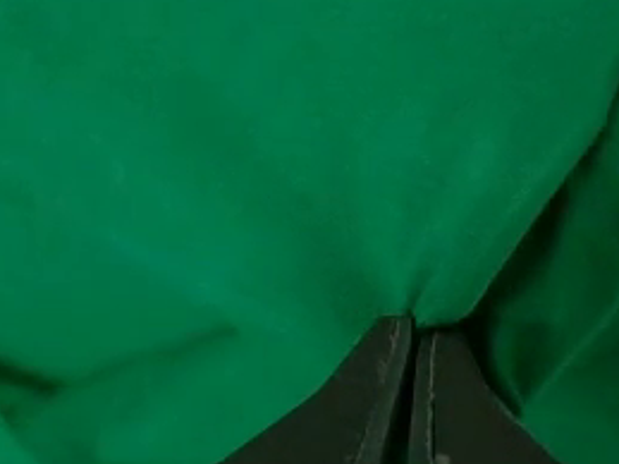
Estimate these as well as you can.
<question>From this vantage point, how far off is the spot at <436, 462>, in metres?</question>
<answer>It's 0.09 m away.</answer>
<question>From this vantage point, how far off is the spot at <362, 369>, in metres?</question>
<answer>It's 0.12 m away.</answer>
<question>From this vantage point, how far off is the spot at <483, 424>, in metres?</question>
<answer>It's 0.10 m away.</answer>
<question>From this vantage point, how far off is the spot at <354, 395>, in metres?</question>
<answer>It's 0.11 m away.</answer>
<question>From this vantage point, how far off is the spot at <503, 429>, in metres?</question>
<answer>It's 0.10 m away.</answer>
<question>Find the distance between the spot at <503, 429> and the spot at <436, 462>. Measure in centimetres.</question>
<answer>I get 1 cm.</answer>
